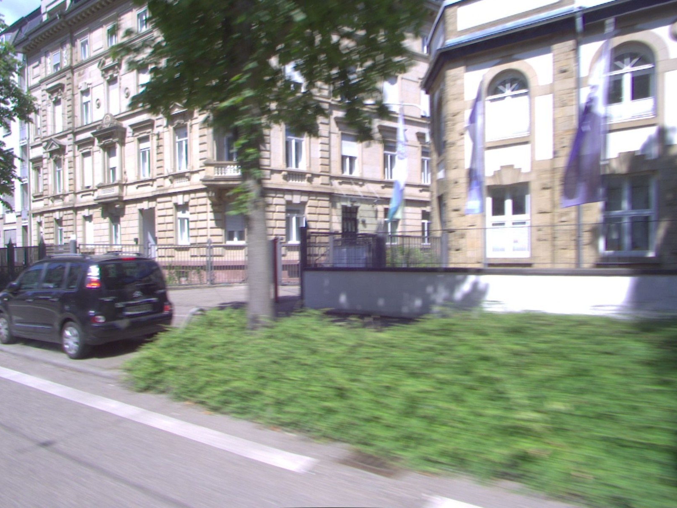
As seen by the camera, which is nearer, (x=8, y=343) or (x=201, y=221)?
(x=8, y=343)

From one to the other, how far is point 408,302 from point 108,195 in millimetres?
21963

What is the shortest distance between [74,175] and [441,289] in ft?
88.8

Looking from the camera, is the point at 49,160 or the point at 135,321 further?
the point at 49,160

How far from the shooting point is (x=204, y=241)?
20.3 meters

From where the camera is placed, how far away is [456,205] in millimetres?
14089

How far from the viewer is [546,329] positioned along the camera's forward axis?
3887 millimetres

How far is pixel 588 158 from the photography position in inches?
316

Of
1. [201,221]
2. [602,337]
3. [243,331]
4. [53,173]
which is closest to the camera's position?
[602,337]

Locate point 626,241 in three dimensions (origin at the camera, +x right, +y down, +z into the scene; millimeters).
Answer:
(8195, -341, 11981)

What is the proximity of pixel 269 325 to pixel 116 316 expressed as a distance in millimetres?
2924

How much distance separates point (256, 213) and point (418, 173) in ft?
70.5

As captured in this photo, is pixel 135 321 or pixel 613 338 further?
pixel 135 321

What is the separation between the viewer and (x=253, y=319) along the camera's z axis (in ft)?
18.2

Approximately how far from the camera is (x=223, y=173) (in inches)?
793

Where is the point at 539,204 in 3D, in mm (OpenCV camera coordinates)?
(6174, -1469, 12941)

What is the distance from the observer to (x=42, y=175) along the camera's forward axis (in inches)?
1172

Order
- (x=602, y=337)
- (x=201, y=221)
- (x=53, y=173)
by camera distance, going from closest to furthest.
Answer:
(x=602, y=337) → (x=201, y=221) → (x=53, y=173)

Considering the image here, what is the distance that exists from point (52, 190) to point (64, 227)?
2756mm

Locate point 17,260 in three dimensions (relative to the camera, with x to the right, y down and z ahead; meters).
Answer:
(-14.52, 0.30, 18.49)

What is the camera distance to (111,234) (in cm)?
2493

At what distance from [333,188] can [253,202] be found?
1718cm

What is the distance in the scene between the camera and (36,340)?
798 centimetres
